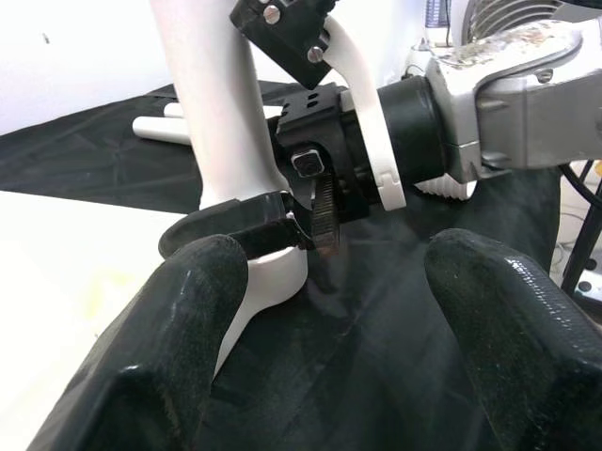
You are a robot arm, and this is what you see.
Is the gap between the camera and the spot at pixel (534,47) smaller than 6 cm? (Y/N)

N

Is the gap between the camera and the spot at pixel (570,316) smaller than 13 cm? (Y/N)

Y

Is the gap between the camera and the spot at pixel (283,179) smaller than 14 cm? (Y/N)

N

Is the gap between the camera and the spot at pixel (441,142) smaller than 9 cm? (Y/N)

N

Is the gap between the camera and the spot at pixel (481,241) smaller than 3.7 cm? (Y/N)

N

